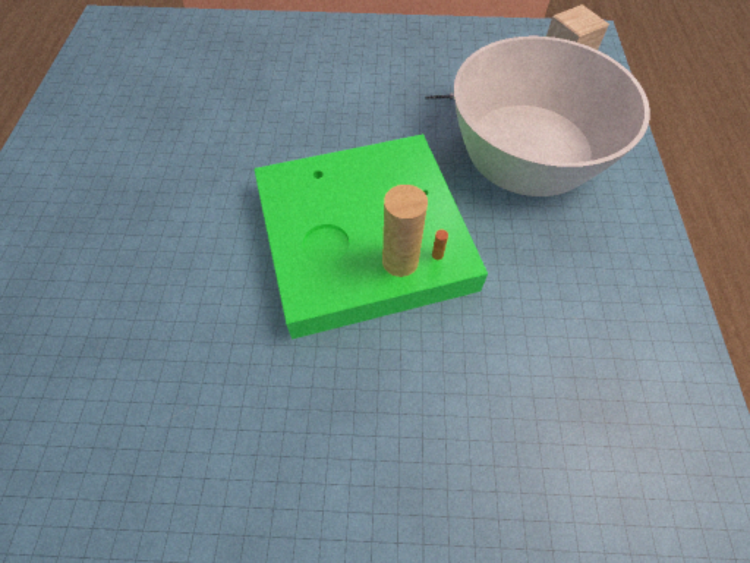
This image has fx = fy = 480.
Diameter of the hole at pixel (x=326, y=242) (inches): 1.2
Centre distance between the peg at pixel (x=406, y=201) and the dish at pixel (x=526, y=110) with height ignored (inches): 6.3
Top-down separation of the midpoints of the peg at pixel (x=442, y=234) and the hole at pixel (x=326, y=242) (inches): 2.8
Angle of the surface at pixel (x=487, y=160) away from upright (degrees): 20
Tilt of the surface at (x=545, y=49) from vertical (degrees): 14
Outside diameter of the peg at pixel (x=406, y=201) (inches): 0.9
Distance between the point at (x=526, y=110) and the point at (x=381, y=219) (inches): 7.0
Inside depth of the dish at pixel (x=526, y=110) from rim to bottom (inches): 1.9
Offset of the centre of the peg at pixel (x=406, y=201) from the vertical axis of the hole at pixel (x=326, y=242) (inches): 1.9
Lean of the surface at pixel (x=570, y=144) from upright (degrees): 90
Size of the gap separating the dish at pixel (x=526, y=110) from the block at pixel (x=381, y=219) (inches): 1.0
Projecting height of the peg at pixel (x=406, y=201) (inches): 2.3
